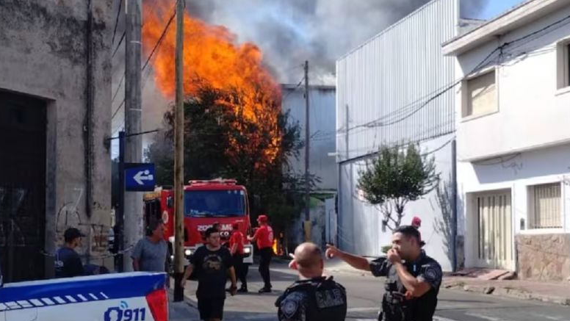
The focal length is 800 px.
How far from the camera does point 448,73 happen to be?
24.8 meters

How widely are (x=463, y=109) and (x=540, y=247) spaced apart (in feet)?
17.6

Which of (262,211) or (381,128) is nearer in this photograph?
(381,128)

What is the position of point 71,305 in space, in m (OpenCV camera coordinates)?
(-1.77, 1.21, 6.56)

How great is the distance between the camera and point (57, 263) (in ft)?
28.6

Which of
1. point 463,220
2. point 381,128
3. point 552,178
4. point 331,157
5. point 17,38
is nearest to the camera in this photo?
point 17,38

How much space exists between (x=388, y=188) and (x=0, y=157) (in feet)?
45.9

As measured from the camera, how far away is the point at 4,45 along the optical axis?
12777mm

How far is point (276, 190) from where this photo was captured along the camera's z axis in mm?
35907

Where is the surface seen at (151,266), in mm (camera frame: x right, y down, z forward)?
(-1765, 1401, 10496)

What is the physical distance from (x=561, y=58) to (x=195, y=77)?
62.8 ft

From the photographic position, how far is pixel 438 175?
2523 cm

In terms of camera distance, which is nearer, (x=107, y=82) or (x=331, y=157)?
(x=107, y=82)

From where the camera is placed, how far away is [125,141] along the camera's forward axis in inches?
522

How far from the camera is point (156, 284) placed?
6913 mm

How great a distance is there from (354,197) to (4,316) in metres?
25.8

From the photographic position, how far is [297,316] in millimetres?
4044

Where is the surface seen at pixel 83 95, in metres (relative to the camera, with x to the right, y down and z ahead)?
(-3.69, -1.18, 14.49)

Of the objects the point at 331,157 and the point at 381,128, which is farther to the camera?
the point at 331,157

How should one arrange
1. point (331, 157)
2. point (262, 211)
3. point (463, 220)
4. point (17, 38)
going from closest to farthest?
point (17, 38), point (463, 220), point (262, 211), point (331, 157)

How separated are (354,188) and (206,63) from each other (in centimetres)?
782

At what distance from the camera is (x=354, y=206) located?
3162 cm

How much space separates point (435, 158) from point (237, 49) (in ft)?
42.3
